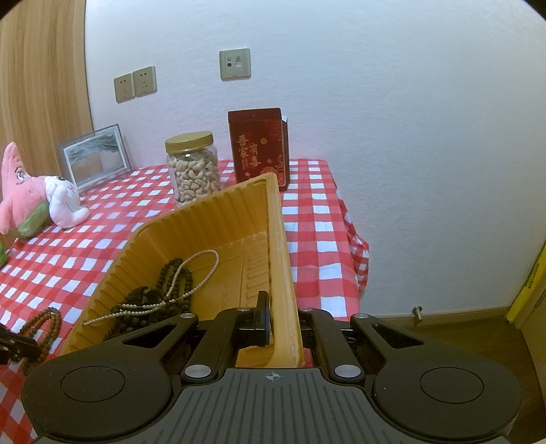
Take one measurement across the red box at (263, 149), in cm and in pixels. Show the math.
Actual size ≈ 11.1 cm
Edge pixels: (232, 152), (288, 148)
Size in the image = √((288 − 232)² + (152 − 148)²) = 56 px
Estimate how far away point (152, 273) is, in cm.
27.6
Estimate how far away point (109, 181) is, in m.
0.676
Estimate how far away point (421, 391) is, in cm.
4.3
